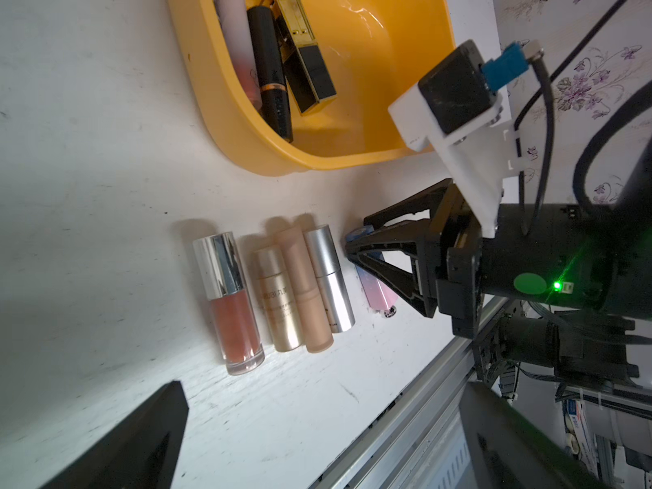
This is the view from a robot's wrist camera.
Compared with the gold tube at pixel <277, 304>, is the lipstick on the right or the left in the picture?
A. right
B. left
A
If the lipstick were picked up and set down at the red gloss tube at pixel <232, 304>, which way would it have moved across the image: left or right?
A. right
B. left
B
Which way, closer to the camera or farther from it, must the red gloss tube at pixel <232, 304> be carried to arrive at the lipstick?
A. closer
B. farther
B
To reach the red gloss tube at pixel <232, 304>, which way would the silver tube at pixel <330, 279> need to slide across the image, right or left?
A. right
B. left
B
